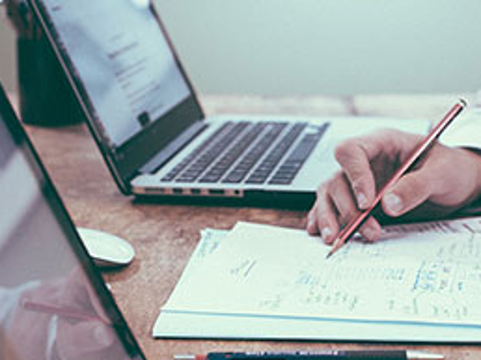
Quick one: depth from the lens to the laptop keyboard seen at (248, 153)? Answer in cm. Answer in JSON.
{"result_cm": 64.9}
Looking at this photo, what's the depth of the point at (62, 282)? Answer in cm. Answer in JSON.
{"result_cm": 35.0}
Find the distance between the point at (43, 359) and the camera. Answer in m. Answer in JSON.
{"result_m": 0.330}
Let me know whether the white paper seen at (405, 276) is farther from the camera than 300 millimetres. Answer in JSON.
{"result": true}
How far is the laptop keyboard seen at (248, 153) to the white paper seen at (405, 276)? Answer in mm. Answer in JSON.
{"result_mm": 232}
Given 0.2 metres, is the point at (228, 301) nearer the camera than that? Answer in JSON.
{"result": false}
